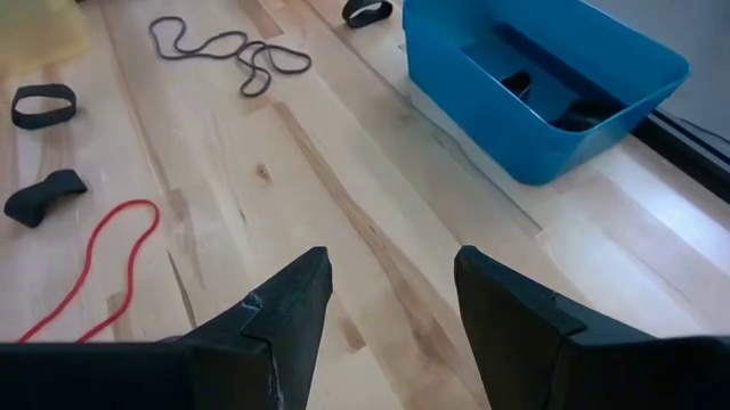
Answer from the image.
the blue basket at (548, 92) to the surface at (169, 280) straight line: 338 mm
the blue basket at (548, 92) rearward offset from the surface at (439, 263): 82 mm
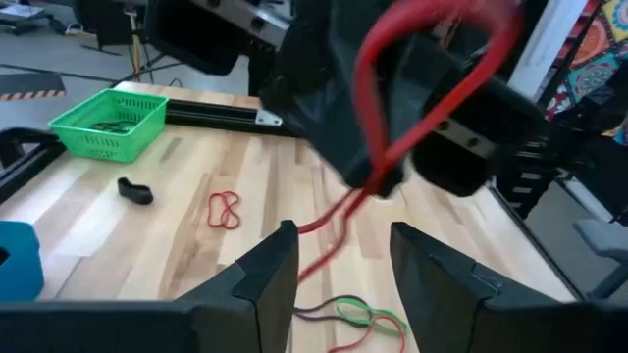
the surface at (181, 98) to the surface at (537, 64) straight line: 3580 mm
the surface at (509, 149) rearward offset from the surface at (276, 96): 25 mm
